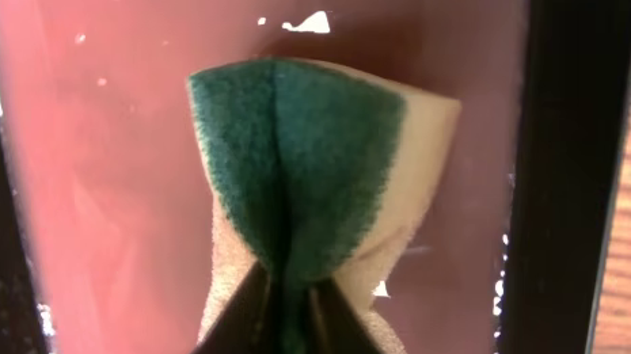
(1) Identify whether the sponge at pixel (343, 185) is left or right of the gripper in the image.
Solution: Right.
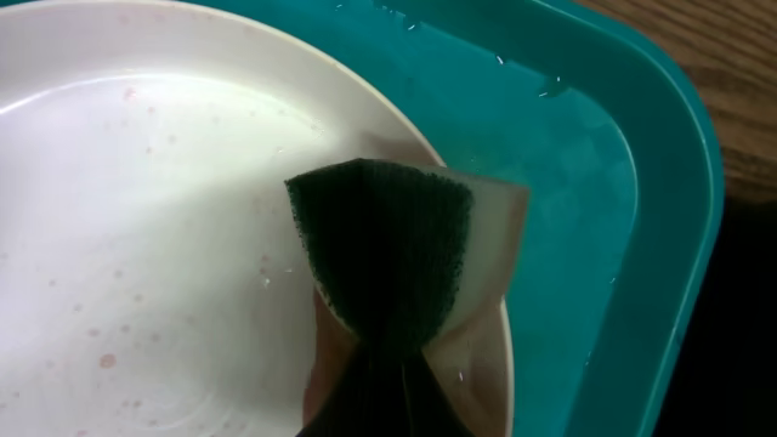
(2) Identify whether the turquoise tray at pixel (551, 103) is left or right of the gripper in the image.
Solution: Right.
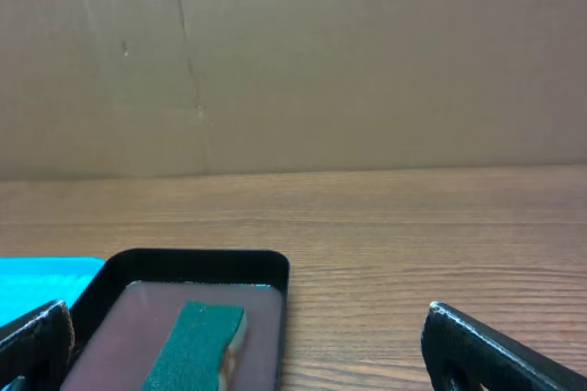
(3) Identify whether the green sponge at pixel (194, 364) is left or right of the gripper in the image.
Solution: Left.
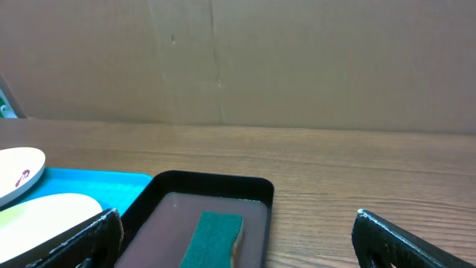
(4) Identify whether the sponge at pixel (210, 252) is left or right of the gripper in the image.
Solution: Left.
